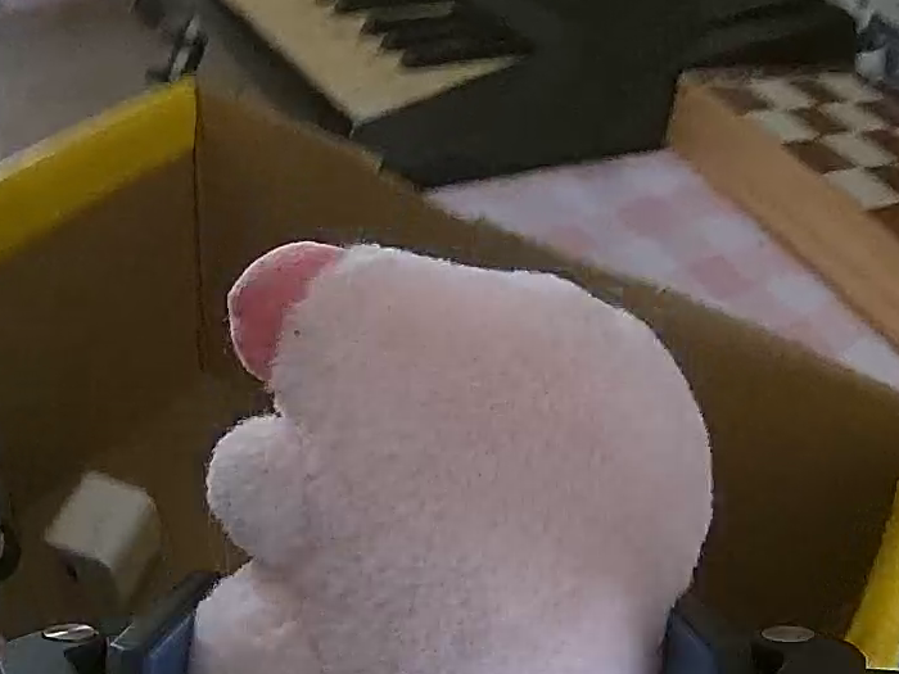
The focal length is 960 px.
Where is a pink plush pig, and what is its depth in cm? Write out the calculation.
Location: (469, 494)
Opposite edges: (241, 546), (682, 591)
Size in the image = √((682 − 241)² + (591 − 546)²) = 443 px
Real size ≈ 5.4 cm
Depth = focal length × real size ÷ size in the image = 960 × 5.4 ÷ 443 = 11.7 cm
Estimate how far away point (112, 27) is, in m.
2.341
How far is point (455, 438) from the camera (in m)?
0.109
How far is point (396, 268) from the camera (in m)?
0.118
